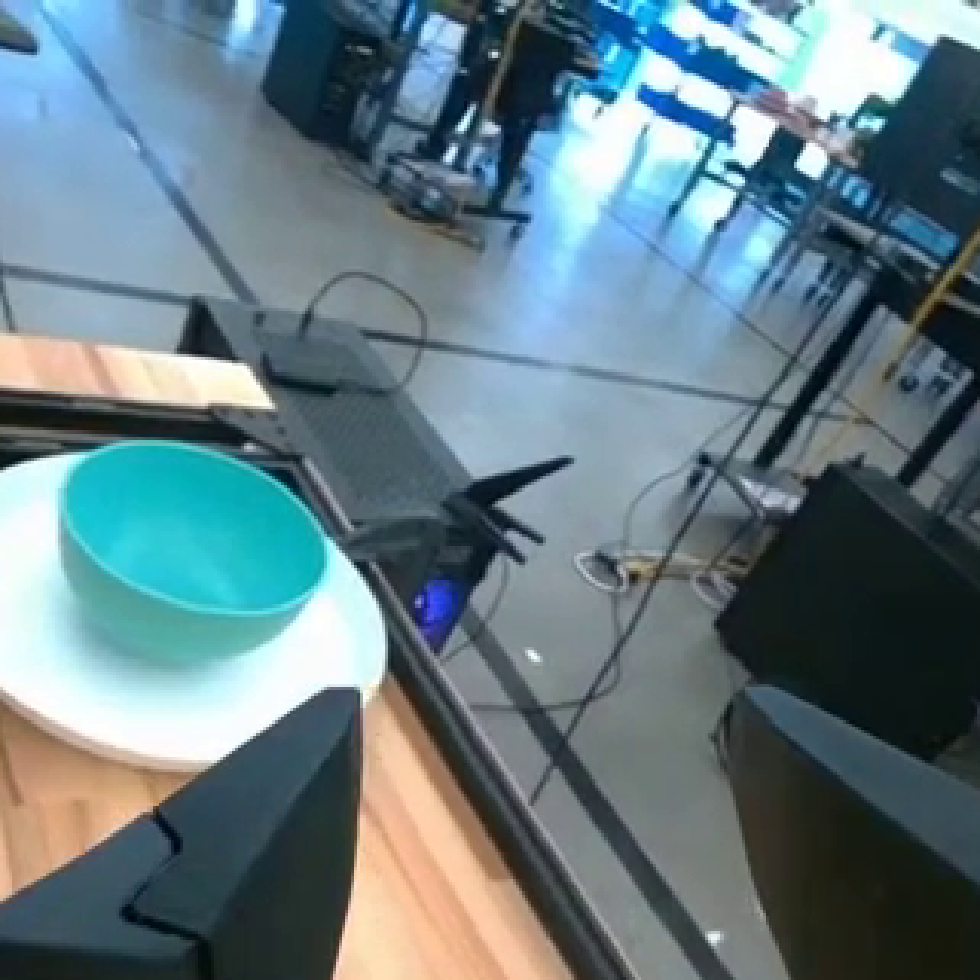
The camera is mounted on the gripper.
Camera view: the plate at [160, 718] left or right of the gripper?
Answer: left
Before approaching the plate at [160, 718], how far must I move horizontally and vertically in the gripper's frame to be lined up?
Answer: 17.2 cm left and 20.4 cm down
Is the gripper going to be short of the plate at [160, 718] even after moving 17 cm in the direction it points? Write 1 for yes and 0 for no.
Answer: 1
